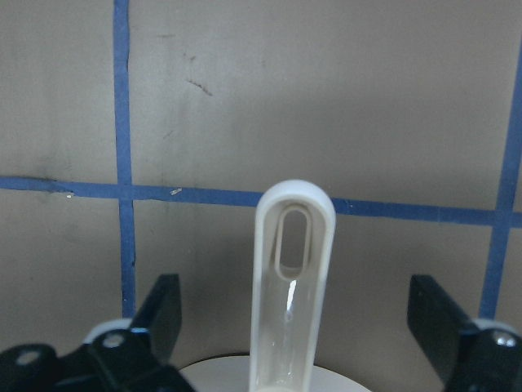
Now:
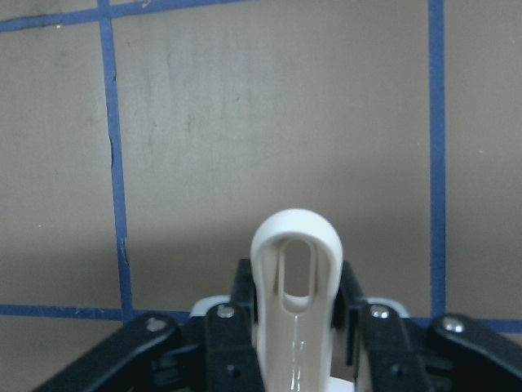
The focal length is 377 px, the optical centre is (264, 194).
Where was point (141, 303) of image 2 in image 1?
out of view
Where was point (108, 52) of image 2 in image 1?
[125, 234]
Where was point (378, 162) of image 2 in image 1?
out of view
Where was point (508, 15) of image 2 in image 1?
out of view
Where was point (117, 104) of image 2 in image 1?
[132, 293]
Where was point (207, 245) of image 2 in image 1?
out of view
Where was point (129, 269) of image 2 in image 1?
out of view
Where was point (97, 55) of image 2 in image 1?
[111, 234]
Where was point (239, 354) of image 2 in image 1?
on the gripper
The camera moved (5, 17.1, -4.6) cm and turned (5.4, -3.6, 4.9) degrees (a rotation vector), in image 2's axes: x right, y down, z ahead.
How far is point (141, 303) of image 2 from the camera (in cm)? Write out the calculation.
In image 1: out of view, so can't triangulate
Depth ~ 30.6 cm
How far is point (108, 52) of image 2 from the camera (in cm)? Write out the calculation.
In image 1: (125, 234)
Lens distortion: small
With the camera's turn undone = (125, 234) rotated by (-5.4, 3.6, -4.9) degrees = (155, 280)
Shift in y = 280 - 52 = 228 px
Pixels from centre = 280 - 194 = 86 px
Depth = (focal length * move down - pixels from centre * move ahead) / shift = (377 * 17.1 - 86 * (-4.6)) / 228 = (6446.7 - (-395.6)) / 228 = 6842.3 / 228 = 30.0 cm
